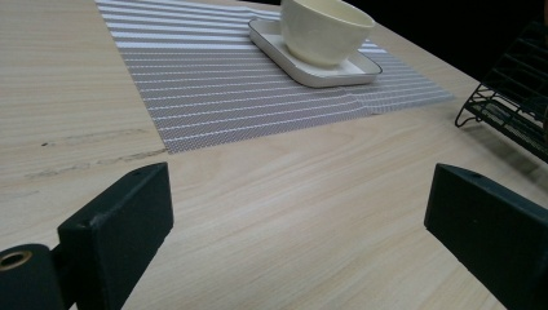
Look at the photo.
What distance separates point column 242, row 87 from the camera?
27.7 centimeters.
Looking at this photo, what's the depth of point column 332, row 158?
23.3 centimeters.
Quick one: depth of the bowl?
30.9 centimeters.
